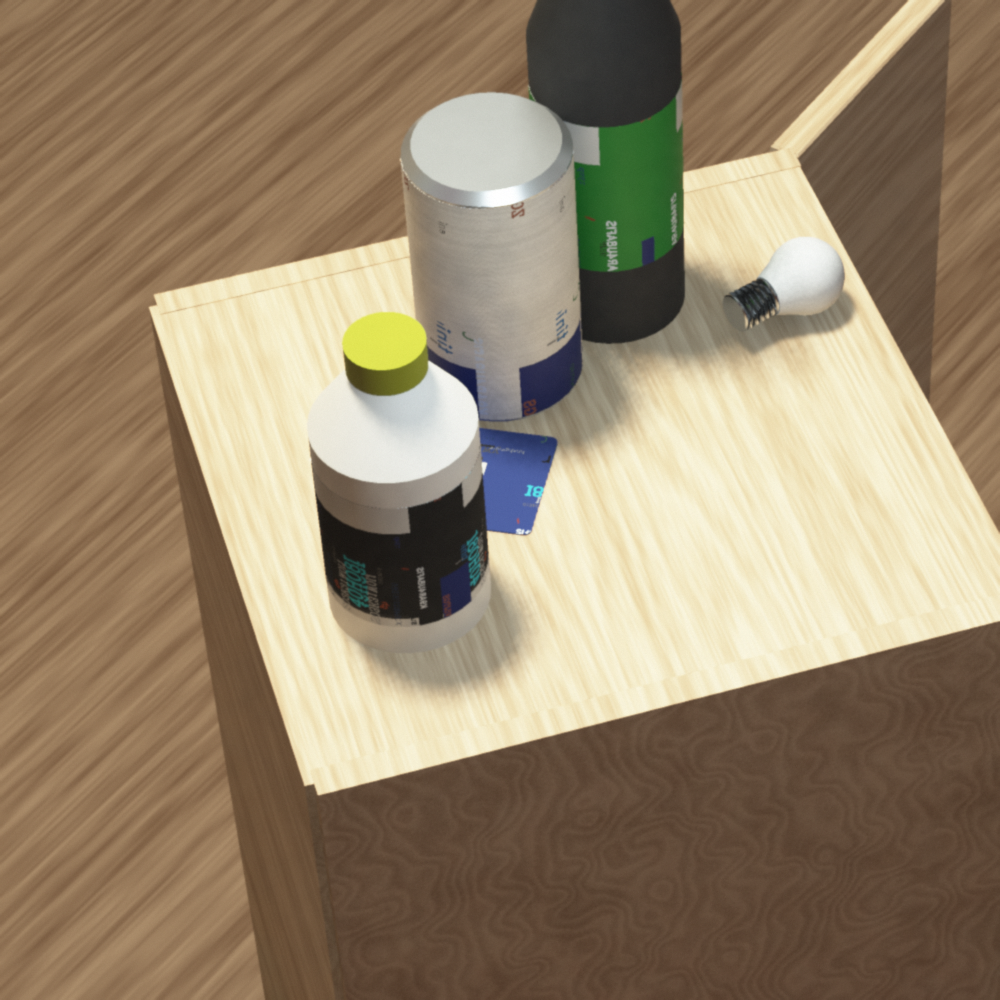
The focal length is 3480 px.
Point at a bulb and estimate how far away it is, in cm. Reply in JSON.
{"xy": [789, 284], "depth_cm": 140.3}
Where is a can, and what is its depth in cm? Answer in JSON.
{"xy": [496, 250], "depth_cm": 132.0}
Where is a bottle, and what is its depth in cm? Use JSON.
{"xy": [399, 492], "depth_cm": 124.6}
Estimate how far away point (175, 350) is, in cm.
143.0
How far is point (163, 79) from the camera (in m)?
2.347
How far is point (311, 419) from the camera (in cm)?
126.2
